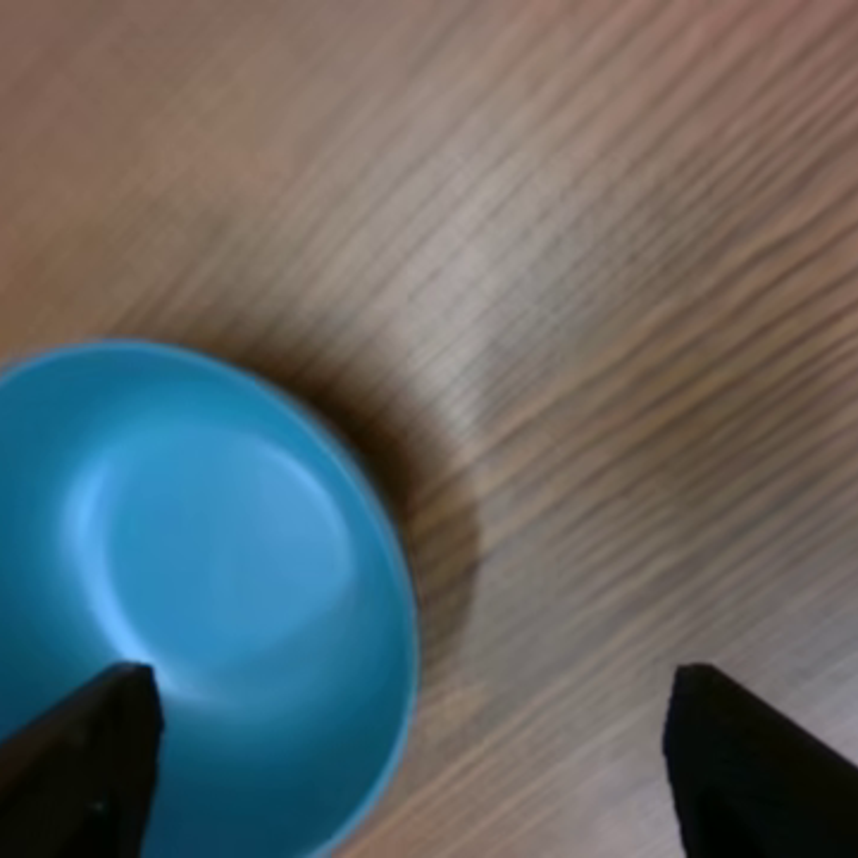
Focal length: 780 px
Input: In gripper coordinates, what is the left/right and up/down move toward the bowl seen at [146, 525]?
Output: 9.5 cm to the left, 8.1 cm down
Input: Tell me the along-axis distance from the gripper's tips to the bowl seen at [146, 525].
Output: approx. 17.2 cm
